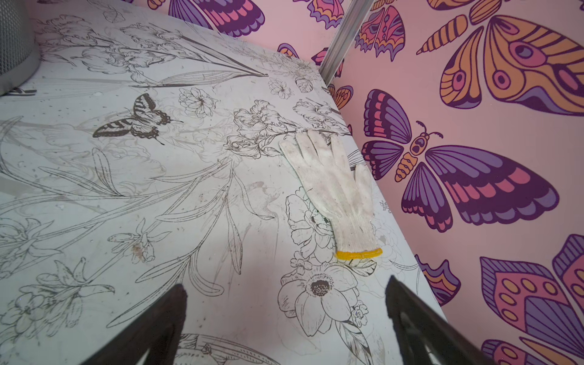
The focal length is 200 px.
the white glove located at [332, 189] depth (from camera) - 30.6 cm
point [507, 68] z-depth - 25.2 cm
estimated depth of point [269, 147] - 31.5 cm
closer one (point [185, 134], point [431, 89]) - point [185, 134]
